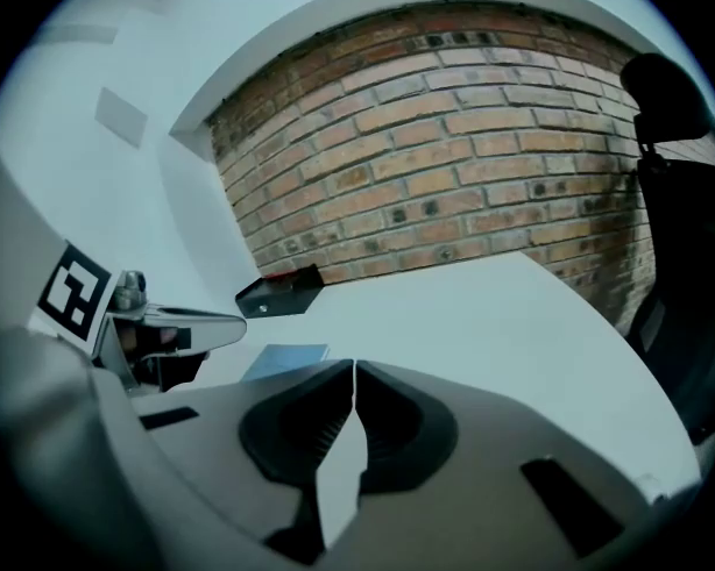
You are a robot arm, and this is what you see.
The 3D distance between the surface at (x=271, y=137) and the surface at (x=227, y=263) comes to 39.9 centimetres.
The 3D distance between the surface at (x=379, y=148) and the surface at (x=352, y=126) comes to 8.6 centimetres.
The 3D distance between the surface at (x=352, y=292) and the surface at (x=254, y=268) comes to 38.5 centimetres.
